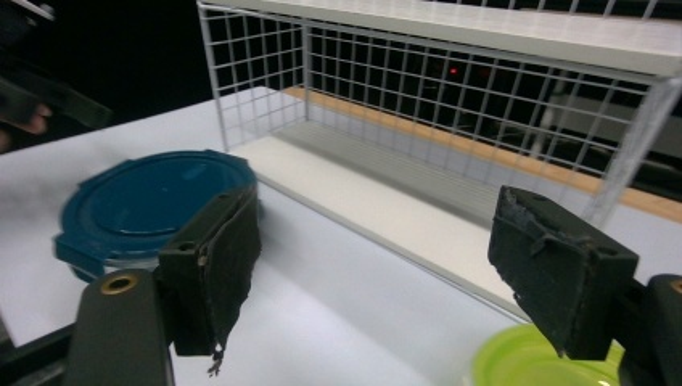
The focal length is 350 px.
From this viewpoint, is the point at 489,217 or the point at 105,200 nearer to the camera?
the point at 105,200

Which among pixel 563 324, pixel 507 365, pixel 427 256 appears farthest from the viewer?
pixel 427 256

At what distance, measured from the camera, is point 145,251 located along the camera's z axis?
0.232 meters

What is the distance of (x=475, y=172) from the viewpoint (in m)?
0.453

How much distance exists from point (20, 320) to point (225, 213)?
288 mm

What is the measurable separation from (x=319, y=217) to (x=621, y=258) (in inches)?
12.49

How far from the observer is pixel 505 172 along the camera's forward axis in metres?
0.458

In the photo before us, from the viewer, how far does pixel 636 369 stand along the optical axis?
6.1cm

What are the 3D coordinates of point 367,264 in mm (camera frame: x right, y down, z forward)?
(25, 65, 318)

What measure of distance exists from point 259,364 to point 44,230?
26.9cm

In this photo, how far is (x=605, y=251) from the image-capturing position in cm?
6.6

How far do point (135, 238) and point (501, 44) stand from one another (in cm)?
26.5

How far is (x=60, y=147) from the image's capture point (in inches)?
19.09

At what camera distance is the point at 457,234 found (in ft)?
1.103

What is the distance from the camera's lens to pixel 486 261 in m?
0.306

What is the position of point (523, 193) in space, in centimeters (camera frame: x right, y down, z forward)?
(4.8, 0.0, 9.1)

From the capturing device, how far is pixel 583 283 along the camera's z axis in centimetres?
6.7

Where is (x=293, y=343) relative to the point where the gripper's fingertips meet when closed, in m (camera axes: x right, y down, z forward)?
(-0.042, 0.102, 0.138)

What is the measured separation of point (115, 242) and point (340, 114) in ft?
1.374

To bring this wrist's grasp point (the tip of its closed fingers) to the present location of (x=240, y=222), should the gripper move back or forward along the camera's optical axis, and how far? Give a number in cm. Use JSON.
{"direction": "back", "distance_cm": 2.7}

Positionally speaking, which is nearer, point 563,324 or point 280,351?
point 563,324

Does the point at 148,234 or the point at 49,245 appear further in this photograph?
the point at 49,245

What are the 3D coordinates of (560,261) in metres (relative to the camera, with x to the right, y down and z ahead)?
(0.046, 0.014, 0.072)

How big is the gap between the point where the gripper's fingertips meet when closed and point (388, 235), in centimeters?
22.4

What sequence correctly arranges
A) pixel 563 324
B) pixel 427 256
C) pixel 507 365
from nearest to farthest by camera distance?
pixel 563 324, pixel 507 365, pixel 427 256

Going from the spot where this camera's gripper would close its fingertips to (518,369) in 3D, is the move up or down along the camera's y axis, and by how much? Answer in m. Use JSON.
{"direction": "down", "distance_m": 0.085}

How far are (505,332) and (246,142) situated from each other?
0.424 metres
